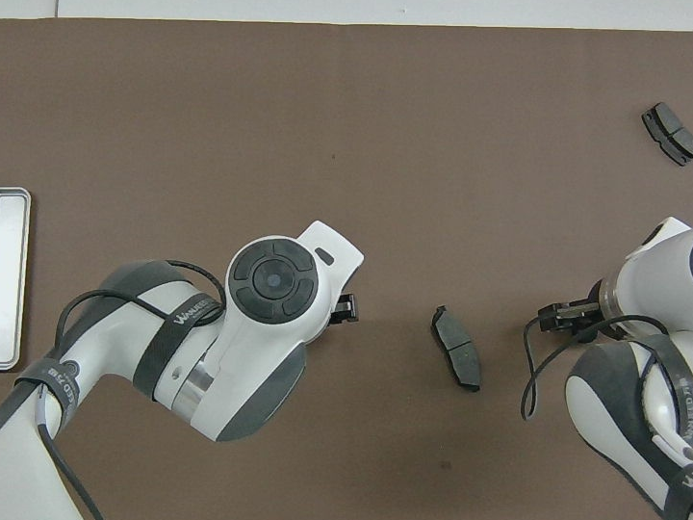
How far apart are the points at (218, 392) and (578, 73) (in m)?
0.703
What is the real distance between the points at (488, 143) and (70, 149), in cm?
57.1
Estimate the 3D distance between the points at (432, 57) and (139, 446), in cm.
66.0
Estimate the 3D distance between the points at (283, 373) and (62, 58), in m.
0.634
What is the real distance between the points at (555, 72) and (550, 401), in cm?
45.3
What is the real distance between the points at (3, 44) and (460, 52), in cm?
64.3
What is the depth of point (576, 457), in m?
0.851
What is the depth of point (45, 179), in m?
0.892
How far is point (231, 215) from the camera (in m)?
0.890
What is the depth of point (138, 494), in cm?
84.3
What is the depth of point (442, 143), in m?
0.904
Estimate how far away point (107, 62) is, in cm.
92.4
